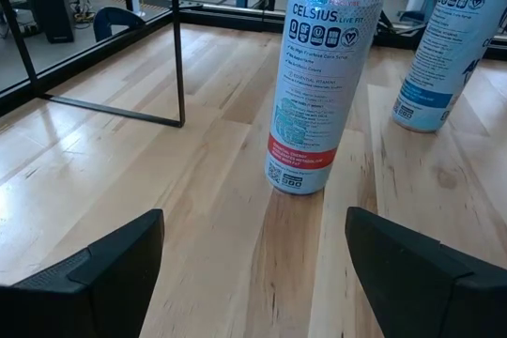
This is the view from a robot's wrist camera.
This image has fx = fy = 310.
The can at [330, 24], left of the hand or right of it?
right
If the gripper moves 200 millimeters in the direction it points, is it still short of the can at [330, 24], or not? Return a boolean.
False
